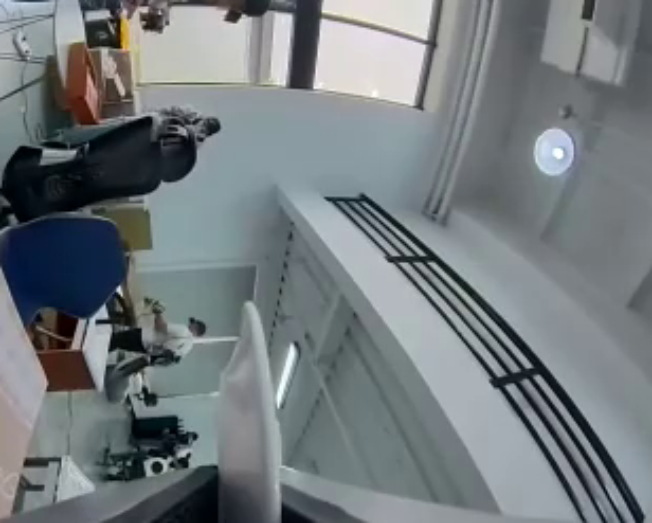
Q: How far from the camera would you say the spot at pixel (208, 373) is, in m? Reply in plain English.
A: The spot at pixel (208, 373) is at a depth of 5.19 m.
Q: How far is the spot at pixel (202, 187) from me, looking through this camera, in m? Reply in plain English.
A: The spot at pixel (202, 187) sits 3.51 m from the camera.
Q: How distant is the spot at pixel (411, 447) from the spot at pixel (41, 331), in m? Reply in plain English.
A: The distance from the spot at pixel (41, 331) to the spot at pixel (411, 447) is 2.64 m.
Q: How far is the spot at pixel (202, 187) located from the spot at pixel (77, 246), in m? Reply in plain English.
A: As the crow flies, the spot at pixel (202, 187) to the spot at pixel (77, 246) is 2.80 m.
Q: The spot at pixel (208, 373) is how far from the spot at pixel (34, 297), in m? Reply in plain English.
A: The actual distance between the spot at pixel (34, 297) and the spot at pixel (208, 373) is close to 4.83 m.
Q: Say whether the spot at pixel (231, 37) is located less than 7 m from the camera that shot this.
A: yes
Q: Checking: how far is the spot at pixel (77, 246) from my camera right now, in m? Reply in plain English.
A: Relative to the camera, the spot at pixel (77, 246) sits at a depth of 0.89 m.
